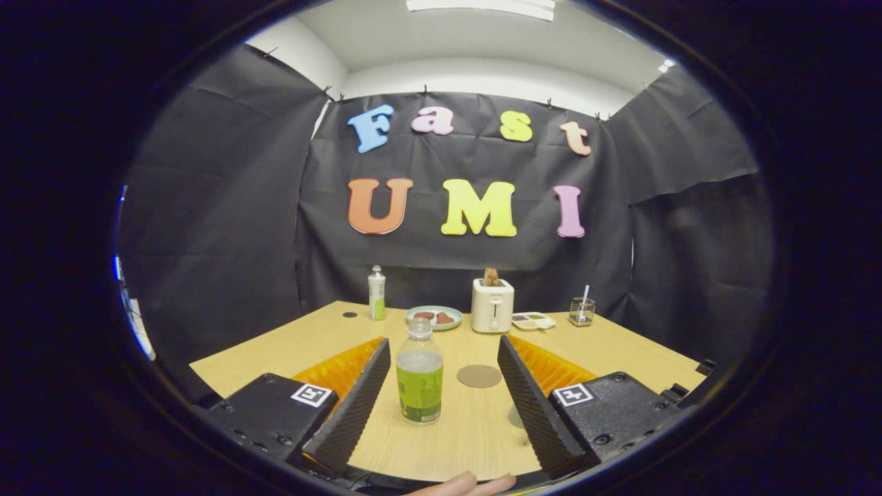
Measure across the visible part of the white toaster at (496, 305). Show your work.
Actual size ≈ 12.6 cm
Opposite edges: (472, 305), (513, 306)
Apparent size = √((513 − 472)² + (306 − 305)²) = 41 px
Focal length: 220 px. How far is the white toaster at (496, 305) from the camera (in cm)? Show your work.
Distance from the camera = focal length × actual size ÷ apparent size = 220 × 12.6 ÷ 41 = 67.6 cm
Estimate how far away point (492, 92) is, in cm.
101.8
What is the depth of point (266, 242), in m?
0.677
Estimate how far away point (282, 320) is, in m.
0.714
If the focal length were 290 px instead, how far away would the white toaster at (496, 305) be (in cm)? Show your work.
Distance from the camera = focal length × actual size ÷ apparent size = 290 × 12.6 ÷ 41 = 89.1 cm
